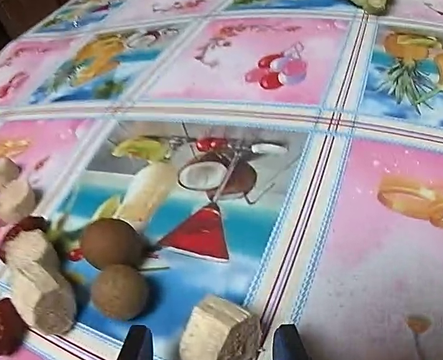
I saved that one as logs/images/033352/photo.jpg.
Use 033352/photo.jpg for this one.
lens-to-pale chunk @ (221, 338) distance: 0.106 meters
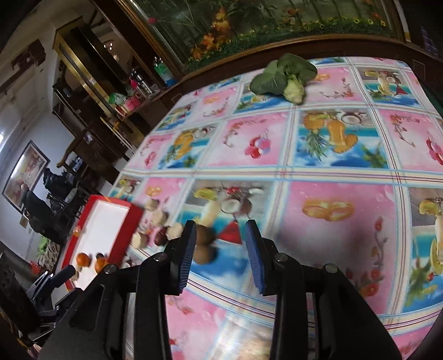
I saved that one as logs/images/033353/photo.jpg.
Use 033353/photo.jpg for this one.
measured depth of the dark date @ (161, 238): 0.208 meters
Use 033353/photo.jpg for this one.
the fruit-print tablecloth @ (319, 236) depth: 0.130 meters
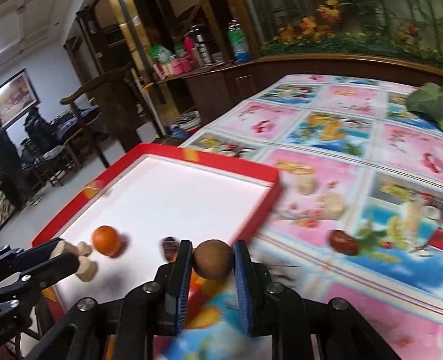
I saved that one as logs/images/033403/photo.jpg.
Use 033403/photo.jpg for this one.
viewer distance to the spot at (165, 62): 1.673 meters
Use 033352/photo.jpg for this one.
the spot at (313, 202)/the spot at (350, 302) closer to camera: the spot at (350, 302)
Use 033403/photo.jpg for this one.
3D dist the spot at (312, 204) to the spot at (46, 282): 0.248 meters
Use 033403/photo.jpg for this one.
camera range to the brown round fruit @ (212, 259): 0.105 meters
